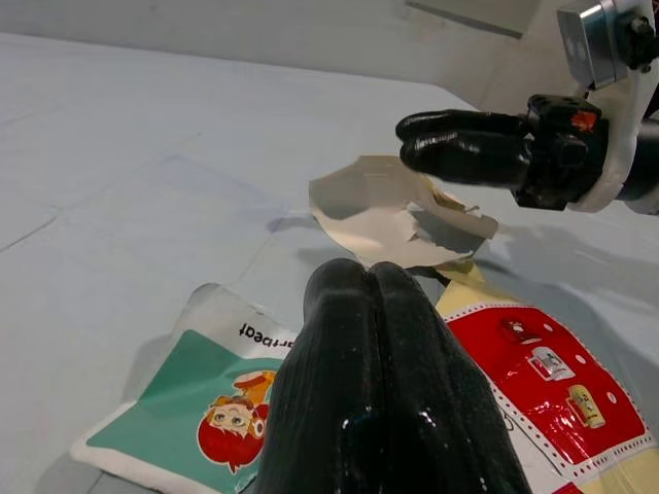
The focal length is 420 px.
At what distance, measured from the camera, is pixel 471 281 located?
0.876ft

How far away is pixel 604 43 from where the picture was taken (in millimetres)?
190

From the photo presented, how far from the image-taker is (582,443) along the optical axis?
0.552 feet

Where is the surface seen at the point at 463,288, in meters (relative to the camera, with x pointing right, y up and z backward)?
(0.077, -0.025, -0.248)

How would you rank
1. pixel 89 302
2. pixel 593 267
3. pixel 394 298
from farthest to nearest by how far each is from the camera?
pixel 593 267
pixel 89 302
pixel 394 298

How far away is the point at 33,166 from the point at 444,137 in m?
0.26

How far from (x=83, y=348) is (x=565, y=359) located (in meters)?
0.22

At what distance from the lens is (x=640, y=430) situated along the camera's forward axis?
190 mm

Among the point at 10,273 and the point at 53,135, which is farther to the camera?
the point at 53,135

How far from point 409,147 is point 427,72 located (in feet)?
2.23

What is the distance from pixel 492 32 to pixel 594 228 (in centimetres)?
57.1

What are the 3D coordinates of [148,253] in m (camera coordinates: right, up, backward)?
(-0.102, -0.004, -0.225)

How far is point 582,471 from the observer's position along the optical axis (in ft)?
0.52

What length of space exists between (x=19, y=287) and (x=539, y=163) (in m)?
0.26

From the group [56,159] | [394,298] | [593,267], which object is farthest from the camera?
[593,267]

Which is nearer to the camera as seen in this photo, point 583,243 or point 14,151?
point 14,151

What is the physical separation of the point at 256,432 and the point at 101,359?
73 mm

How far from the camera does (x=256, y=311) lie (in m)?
0.19

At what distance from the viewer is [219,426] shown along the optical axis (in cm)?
14.1

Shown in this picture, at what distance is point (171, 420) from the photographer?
141mm

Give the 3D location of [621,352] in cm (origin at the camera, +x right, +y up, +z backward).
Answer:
(18.2, -6.8, -26.3)

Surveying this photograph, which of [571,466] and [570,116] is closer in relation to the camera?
[571,466]

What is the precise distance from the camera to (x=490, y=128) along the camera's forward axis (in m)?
0.25
